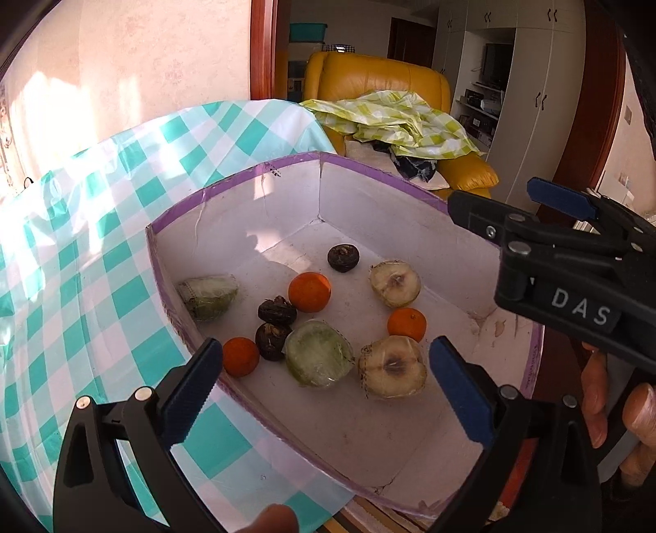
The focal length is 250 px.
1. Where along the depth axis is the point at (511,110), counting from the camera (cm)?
128.5 centimetres
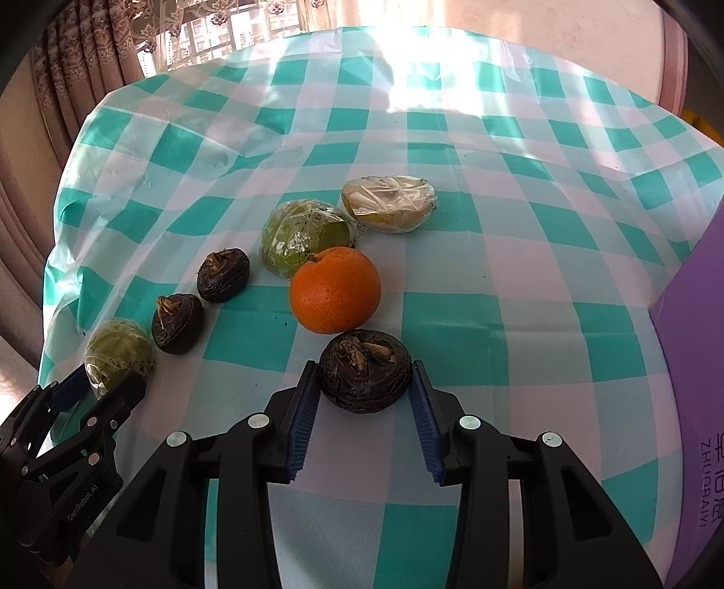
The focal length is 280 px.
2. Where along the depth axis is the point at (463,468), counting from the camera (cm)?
6.2 centimetres
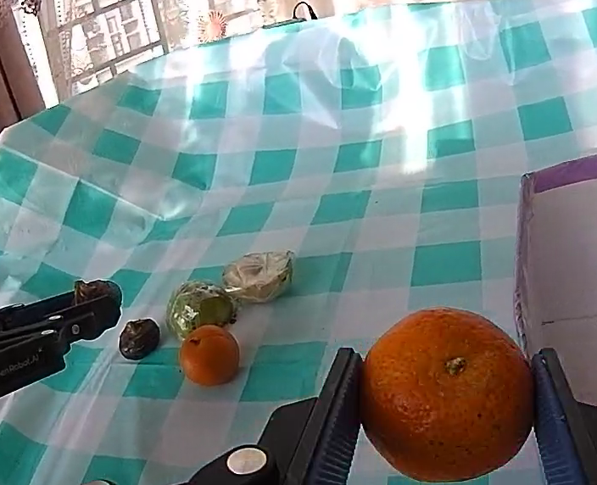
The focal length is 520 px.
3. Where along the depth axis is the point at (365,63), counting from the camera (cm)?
65.3 centimetres
